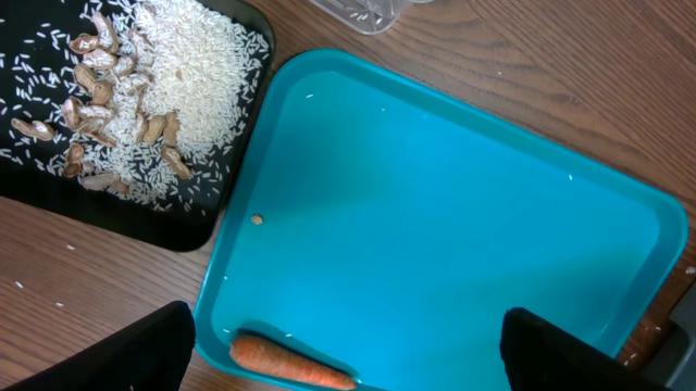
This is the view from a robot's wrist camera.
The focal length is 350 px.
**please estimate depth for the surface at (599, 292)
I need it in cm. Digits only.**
35.7

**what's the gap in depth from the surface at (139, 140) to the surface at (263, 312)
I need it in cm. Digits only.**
5.2

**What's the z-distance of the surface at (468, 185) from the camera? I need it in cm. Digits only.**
31.5

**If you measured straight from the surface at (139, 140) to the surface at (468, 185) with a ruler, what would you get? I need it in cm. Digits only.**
27.6

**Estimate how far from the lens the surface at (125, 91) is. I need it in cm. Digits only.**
26.6

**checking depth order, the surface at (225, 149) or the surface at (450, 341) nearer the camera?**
surface at (225, 149)

